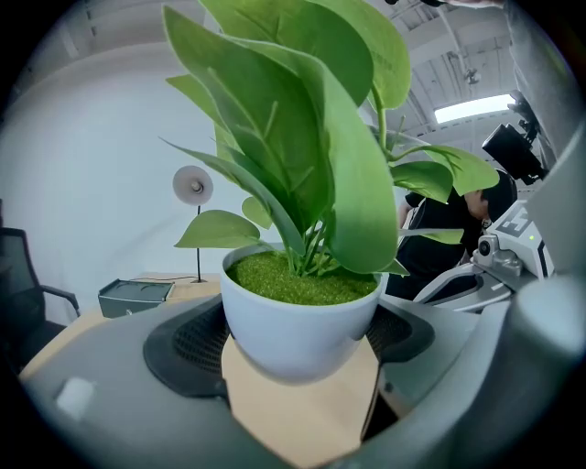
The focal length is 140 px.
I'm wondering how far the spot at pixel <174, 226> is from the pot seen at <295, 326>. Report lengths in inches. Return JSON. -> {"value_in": 36.3}
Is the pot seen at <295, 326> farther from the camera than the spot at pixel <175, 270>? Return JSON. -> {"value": false}
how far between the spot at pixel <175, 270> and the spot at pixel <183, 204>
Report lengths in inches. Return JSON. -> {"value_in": 15.4}
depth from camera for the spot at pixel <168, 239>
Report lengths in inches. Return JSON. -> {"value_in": 24.9}
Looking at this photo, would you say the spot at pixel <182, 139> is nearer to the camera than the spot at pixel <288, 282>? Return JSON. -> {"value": false}
